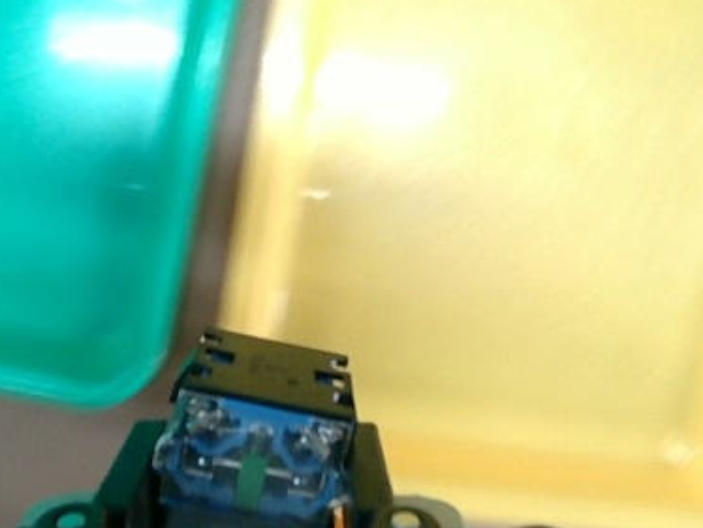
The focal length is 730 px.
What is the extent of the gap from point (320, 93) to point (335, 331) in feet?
0.350

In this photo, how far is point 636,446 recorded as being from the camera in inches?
14.53

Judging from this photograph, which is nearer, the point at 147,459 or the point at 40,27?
the point at 147,459

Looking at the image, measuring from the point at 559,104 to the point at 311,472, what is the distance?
0.246m

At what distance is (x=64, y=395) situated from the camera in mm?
299

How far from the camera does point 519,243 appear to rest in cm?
33.9

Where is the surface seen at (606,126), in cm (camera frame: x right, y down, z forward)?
(11.6, -6.3, 33.4)

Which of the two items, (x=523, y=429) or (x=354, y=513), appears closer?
(x=354, y=513)

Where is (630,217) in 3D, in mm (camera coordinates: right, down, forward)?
(129, -22, 345)

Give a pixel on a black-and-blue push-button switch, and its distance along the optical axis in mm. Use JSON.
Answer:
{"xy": [258, 472], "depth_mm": 131}

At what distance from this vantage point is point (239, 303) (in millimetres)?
298

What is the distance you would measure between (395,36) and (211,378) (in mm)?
211

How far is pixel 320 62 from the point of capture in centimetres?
30.6

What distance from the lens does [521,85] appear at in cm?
32.4

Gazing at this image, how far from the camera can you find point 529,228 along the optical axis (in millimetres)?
338

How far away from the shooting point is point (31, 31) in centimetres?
28.8

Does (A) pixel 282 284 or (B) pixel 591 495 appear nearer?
(A) pixel 282 284

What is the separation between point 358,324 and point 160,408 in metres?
0.096
